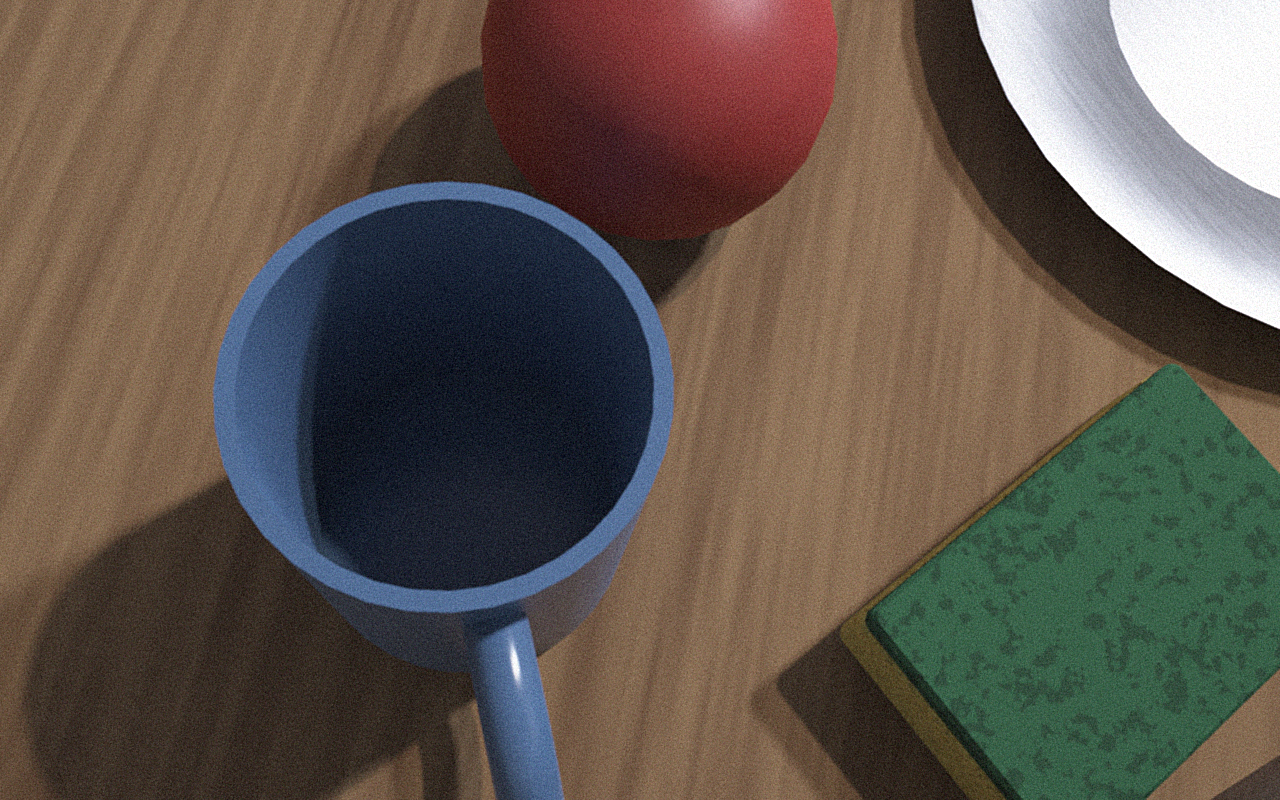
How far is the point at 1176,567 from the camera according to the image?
236 millimetres

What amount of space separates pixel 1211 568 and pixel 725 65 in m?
0.139

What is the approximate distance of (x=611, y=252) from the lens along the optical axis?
183mm

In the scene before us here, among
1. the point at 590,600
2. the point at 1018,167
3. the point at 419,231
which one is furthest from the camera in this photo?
the point at 1018,167

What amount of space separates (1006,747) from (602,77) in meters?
0.147

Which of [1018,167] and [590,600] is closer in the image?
[590,600]

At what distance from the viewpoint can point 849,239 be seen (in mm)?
282

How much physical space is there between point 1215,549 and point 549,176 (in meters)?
0.155

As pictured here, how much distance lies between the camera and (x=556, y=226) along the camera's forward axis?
0.184 meters

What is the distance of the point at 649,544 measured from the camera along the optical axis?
0.254 meters

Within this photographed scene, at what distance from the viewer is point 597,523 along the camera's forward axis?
0.250 m

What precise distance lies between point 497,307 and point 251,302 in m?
0.057

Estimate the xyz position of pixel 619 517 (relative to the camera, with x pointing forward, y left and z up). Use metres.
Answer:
(0.170, 0.003, -0.017)

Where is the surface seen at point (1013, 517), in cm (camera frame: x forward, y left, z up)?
(23.6, -7.5, -2.4)

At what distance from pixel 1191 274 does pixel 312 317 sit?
0.642 ft

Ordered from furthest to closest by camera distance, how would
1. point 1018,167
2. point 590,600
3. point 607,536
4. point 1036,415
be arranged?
1. point 1018,167
2. point 1036,415
3. point 590,600
4. point 607,536

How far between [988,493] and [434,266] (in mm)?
136

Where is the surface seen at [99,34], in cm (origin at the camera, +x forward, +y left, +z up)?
(28.0, 12.9, 8.7)

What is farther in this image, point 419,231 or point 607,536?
point 419,231

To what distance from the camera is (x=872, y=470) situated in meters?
0.264

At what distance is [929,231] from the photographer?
285 mm

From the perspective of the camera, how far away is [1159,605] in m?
0.234
